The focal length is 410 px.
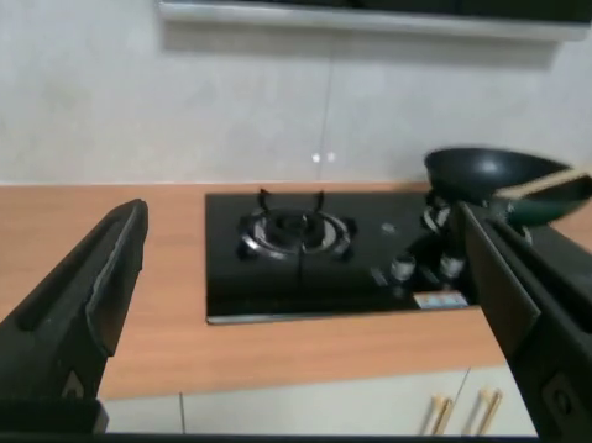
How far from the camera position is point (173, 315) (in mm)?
569

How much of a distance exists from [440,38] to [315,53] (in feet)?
0.980

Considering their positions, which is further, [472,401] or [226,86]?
[226,86]

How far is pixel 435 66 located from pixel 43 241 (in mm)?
936

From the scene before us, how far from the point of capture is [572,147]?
1.228 metres

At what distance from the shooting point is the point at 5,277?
0.592m

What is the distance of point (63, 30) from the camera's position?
786mm

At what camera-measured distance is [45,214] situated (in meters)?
0.747

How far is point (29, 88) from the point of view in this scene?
831mm

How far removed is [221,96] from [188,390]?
670 millimetres

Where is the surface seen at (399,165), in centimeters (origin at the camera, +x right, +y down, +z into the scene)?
(28.8, -15.6, 114.8)

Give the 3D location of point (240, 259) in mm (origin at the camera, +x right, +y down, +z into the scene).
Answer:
(-97, 66, 697)

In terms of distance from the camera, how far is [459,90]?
3.435 feet

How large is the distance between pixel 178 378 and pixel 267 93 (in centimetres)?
68.0

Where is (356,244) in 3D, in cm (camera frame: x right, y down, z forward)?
(11.4, 4.5, 77.6)

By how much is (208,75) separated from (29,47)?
36.6cm

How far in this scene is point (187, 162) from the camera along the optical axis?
3.293ft

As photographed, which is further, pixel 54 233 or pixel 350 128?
pixel 350 128

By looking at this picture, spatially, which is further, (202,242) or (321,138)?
(321,138)

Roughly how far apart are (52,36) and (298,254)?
2.190 ft

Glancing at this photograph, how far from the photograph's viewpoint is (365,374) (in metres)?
0.536
